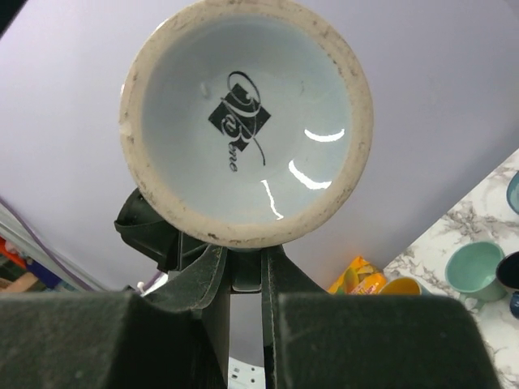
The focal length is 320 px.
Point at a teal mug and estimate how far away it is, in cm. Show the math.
Location: (471, 267)
Edges: (465, 245), (490, 300)
Span in pixels = sqrt((490 - 465)^2 + (300 - 245)^2) = 60 px
True span ≈ 9.1 cm
Depth = focal length * true span / span in pixels = 320 * 9.1 / 60 = 48.5 cm
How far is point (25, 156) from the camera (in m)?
0.660
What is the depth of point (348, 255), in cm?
75.9
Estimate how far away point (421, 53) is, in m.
0.641
